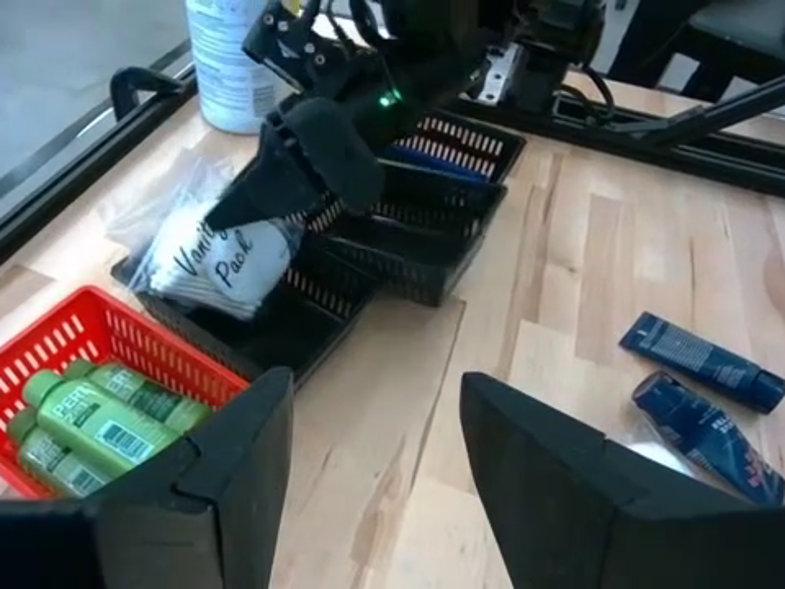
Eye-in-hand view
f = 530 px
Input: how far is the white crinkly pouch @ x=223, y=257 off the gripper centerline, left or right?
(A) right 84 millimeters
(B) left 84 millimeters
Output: B
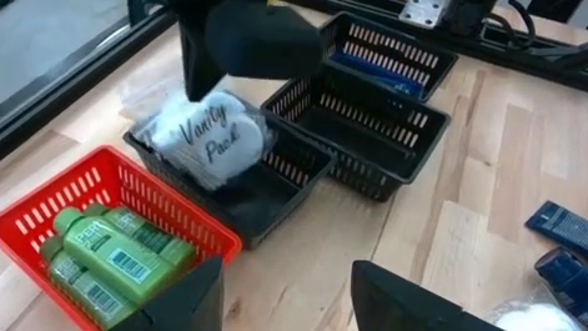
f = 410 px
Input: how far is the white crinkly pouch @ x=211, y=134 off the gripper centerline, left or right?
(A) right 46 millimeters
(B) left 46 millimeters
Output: B
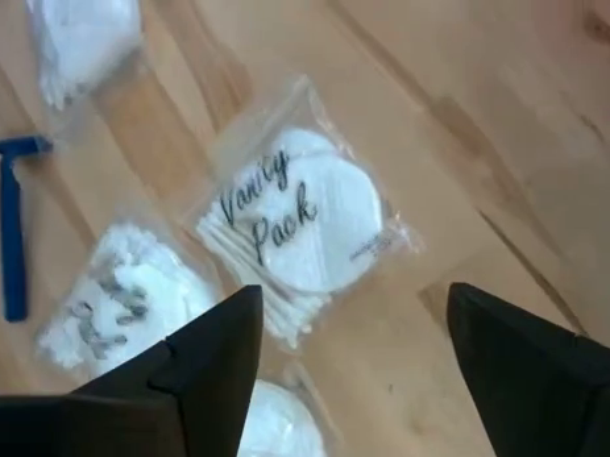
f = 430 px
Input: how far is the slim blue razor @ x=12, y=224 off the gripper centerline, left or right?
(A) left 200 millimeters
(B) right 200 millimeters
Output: A
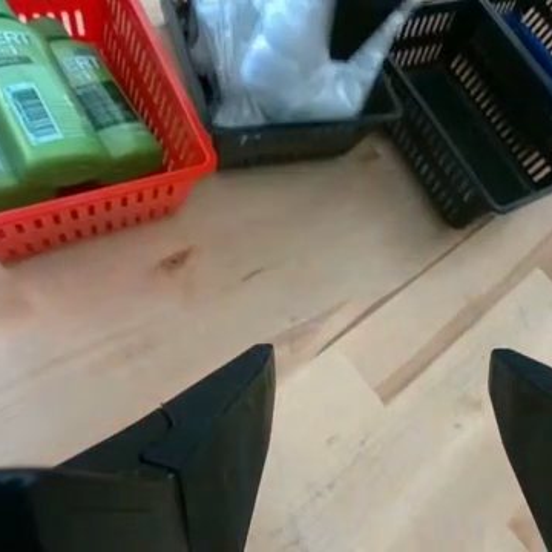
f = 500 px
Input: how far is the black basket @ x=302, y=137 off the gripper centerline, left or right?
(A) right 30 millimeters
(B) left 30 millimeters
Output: B
